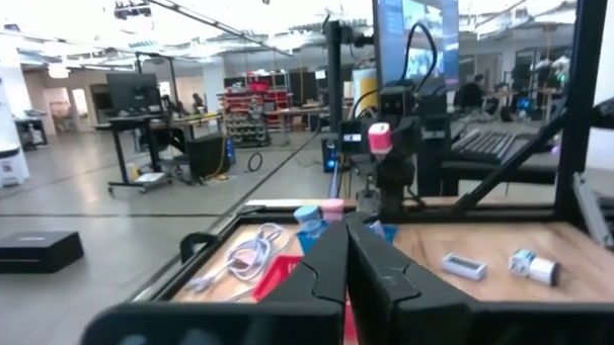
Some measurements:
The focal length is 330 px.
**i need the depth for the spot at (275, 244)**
67.9cm

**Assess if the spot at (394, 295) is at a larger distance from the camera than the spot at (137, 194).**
No

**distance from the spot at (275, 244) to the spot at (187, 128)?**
421.0cm

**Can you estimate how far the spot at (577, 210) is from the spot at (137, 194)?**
421.1cm

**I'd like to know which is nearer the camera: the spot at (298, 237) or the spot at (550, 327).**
The spot at (550, 327)

